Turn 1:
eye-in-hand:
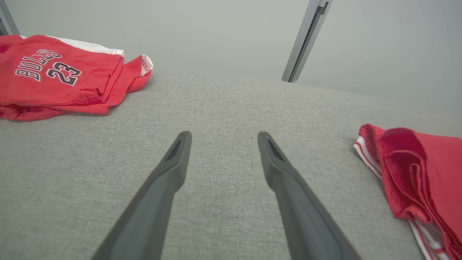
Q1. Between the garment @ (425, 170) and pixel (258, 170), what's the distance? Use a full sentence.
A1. Between the garment @ (425, 170) and pixel (258, 170), the distance is 0.152 m.

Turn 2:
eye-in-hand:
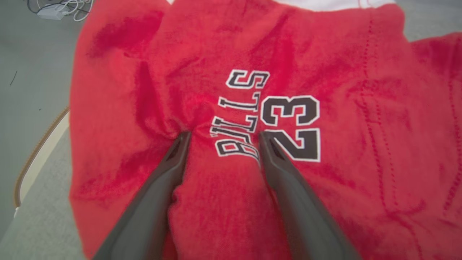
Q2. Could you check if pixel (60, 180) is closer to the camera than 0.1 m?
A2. No.

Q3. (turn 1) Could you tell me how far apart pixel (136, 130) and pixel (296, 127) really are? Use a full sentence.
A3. The distance of pixel (136, 130) from pixel (296, 127) is about 0.193 m.

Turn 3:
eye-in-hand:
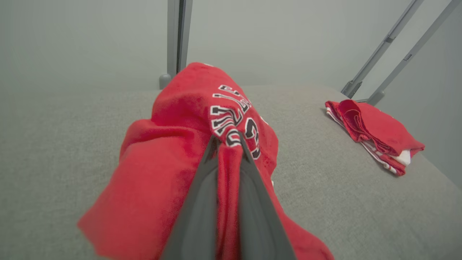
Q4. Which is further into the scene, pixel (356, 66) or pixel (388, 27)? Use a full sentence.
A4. Between pixel (356, 66) and pixel (388, 27), the greater distance from the camera belongs to pixel (356, 66).

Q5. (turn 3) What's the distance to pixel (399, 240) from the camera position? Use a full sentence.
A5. Along the camera's viewing axis, pixel (399, 240) is 0.209 m out.

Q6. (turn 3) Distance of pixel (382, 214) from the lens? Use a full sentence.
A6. From the lens, pixel (382, 214) is about 0.228 m away.

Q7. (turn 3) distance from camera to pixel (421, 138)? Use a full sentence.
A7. Pixel (421, 138) is at a depth of 0.824 m.

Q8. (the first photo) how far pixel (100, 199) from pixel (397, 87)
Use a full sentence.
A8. Taking depth into account, pixel (100, 199) and pixel (397, 87) are 0.948 m apart.

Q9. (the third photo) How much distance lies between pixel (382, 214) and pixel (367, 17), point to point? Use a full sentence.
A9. Measured point to point, pixel (382, 214) and pixel (367, 17) are 0.905 m apart.

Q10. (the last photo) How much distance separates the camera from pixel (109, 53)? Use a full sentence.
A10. The photo places pixel (109, 53) at a depth of 0.472 m.

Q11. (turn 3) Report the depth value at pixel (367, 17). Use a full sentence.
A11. From where the picture was taken, pixel (367, 17) is about 0.760 m away.

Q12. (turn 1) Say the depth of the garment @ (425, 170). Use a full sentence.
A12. The scene depth at the garment @ (425, 170) is 0.151 m.

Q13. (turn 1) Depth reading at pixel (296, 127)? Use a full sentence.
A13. The photo places pixel (296, 127) at a depth of 0.232 m.

